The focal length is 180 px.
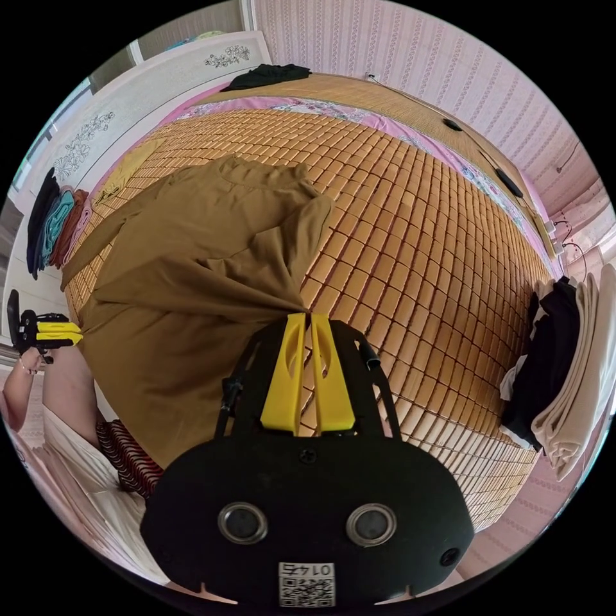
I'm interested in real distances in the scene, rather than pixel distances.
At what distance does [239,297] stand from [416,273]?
0.705 ft

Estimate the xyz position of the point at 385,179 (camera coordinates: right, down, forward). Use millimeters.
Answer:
(126, -223, 231)

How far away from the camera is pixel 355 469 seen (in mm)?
39

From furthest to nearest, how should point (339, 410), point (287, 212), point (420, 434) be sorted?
point (287, 212), point (420, 434), point (339, 410)

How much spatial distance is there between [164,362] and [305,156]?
381 mm

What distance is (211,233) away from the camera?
0.698 ft

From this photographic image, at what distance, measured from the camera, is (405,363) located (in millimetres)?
181

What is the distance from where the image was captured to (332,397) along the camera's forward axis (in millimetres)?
67

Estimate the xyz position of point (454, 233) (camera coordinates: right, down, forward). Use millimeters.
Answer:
(236, -132, 217)

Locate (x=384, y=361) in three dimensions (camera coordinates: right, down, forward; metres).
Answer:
(0.082, 0.050, 0.181)

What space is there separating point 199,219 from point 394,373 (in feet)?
1.097

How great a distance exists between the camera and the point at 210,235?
8.34 inches

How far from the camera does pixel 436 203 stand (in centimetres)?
22.5

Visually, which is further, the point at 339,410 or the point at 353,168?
the point at 353,168

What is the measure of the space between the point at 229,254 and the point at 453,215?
367mm

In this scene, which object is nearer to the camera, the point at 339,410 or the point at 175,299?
the point at 339,410

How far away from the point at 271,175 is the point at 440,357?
0.356 m

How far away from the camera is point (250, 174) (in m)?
0.235

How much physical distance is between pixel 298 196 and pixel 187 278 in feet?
0.609

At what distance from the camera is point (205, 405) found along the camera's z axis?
0.543 ft

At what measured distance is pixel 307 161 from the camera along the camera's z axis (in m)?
0.240

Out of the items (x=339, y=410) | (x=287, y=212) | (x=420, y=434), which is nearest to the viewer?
(x=339, y=410)

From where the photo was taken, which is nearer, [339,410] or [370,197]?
[339,410]
